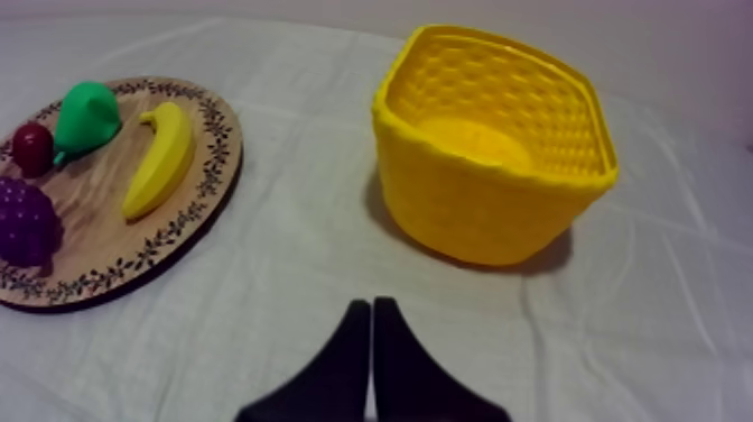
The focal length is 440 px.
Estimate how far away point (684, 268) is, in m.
0.368
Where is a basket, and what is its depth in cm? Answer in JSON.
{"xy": [490, 187], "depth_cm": 26.2}
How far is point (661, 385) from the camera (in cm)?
27.7
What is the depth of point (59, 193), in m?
0.318
